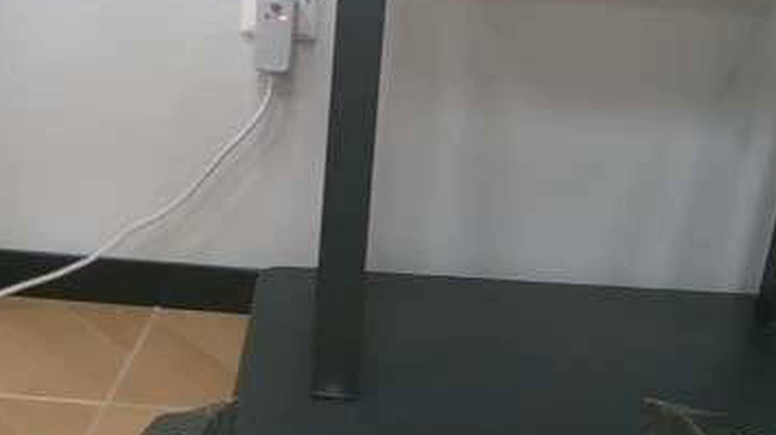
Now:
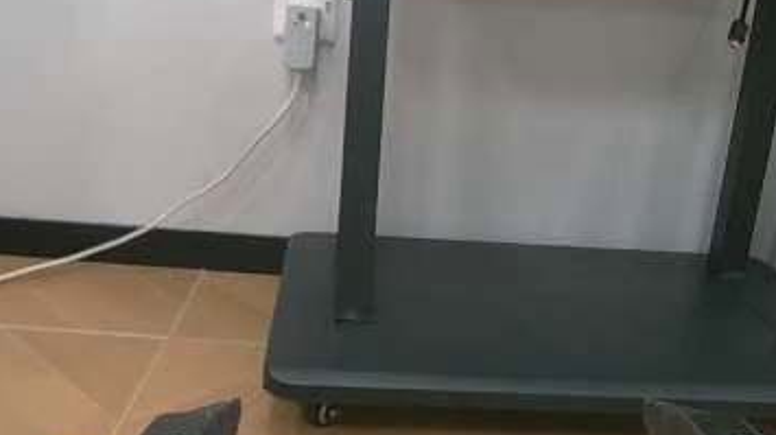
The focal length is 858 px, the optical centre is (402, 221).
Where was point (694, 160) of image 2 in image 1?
[739, 185]
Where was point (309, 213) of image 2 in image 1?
[284, 243]
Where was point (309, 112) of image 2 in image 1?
[284, 123]
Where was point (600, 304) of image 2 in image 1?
[638, 368]
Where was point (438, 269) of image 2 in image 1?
[439, 318]
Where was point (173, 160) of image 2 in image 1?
[121, 178]
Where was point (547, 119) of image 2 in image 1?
[569, 134]
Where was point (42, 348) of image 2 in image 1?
out of view
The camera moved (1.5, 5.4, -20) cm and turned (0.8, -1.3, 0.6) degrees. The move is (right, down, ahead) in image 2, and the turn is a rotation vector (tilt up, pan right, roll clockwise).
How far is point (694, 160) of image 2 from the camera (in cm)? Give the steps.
Same point in image 1: (739, 185)
Lens distortion: small
Corrected for the turn = (739, 185) rotated by (-0.8, 1.3, -0.6) degrees = (761, 193)
Shift in x = 761 - 694 = 67 px
Pixels from centre = 761 - 402 = 359 px
Depth = (focal length * move right - pixels from centre * move ahead) / shift = (858 * 1.5 - 359 * (-20)) / 67 = (1287 - (-7180)) / 67 = 8467 / 67 = 126.4 cm
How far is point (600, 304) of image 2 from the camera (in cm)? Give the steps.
Same point in image 1: (638, 368)
Lens distortion: small
Corrected for the turn = (638, 368) rotated by (-0.8, 1.3, -0.6) degrees = (661, 379)
Shift in y = 379 - 304 = 75 px
Pixels from centre = 379 - 221 = 158 px
Depth = (focal length * move down - pixels from centre * move ahead) / shift = (858 * 5.4 - 158 * (-20)) / 75 = (4633.2 - (-3160)) / 75 = 7793.2 / 75 = 103.9 cm
